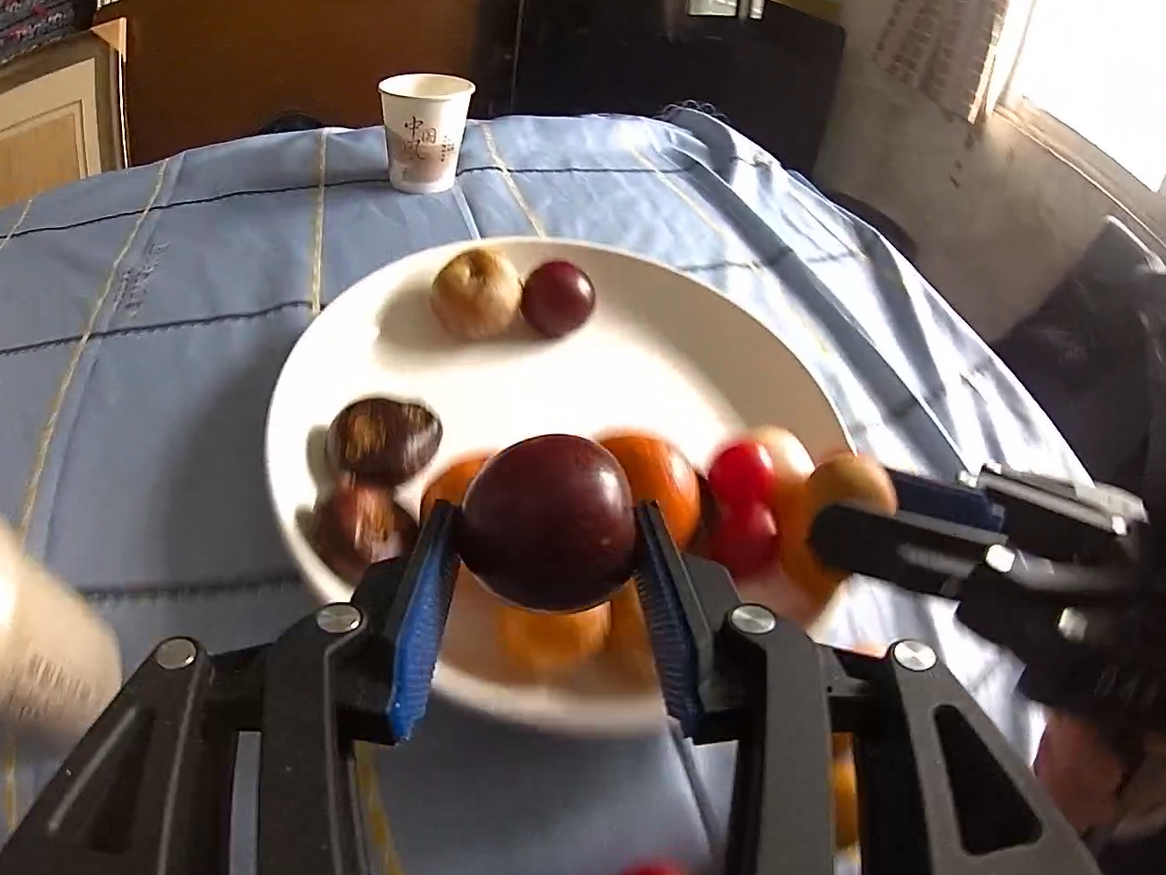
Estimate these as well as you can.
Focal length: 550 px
Question: If a scanner bar swept this photo starting at its right side, which would it pass over sooner, the paper cup or the red tomato at (743, 470)?
1. the paper cup
2. the red tomato
Answer: 2

Question: Seen from the camera, does reaching the red tomato at (743, 470) from its right put the hand between the wrinkled dark fruit at (543, 523) and the red tomato at (743, 470)?
1. yes
2. no
Answer: 2

Question: Were the two exactly the same model, which would appear tinier in this gripper's view, the red tomato at (743, 470) or the paper cup?
1. the paper cup
2. the red tomato
Answer: 1

